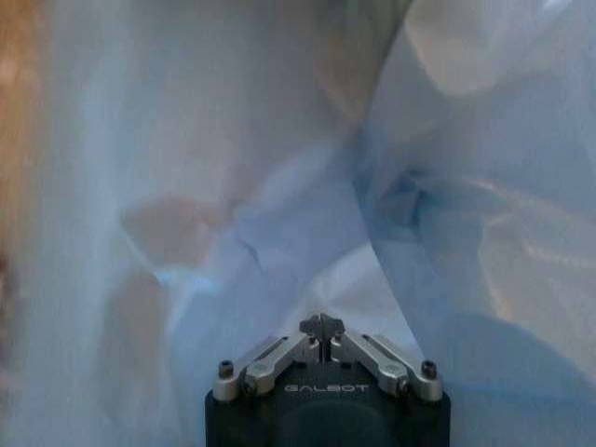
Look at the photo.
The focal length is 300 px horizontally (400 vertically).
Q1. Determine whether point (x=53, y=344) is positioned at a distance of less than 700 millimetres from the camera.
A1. yes

